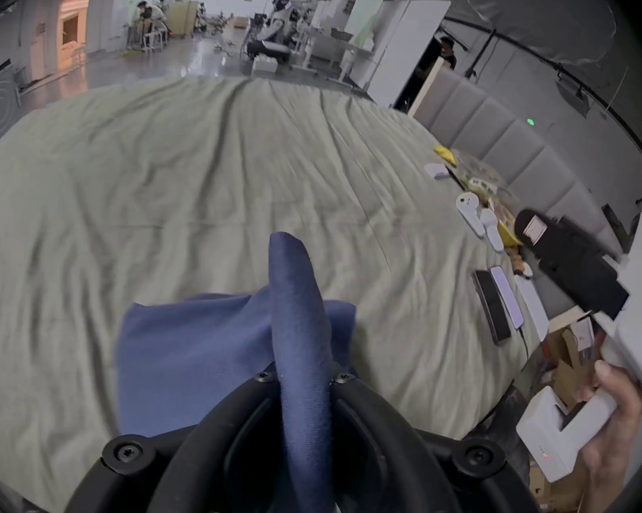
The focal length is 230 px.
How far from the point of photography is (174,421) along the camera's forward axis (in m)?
0.130

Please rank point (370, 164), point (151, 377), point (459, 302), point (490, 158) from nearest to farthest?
point (151, 377), point (459, 302), point (370, 164), point (490, 158)

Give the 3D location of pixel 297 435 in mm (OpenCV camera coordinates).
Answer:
(-8, 68, 69)

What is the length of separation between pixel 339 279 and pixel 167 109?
0.564m

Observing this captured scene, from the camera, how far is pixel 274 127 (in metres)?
0.465

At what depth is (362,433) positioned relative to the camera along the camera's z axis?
59 mm

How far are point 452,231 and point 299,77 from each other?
10.869ft

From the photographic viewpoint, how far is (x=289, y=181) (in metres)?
0.368

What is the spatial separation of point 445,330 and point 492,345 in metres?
0.145

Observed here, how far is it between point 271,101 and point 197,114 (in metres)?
0.236

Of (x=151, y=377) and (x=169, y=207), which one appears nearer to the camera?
(x=151, y=377)

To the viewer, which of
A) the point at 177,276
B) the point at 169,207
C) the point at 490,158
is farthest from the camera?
the point at 490,158

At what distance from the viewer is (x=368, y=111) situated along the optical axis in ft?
2.604

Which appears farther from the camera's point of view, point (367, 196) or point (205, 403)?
point (367, 196)

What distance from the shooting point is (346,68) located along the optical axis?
2.984 metres

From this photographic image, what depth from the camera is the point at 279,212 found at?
321 millimetres

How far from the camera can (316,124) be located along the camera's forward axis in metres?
0.542

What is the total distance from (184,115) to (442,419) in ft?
2.432

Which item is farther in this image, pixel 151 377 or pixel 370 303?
pixel 370 303

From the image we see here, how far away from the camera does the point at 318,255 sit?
30.3 centimetres

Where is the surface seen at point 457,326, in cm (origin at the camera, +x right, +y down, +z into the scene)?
(22.8, 11.3, 32.6)

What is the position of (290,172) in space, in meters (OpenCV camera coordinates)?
(-0.052, -0.149, 0.384)

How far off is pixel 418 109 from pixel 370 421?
1302mm
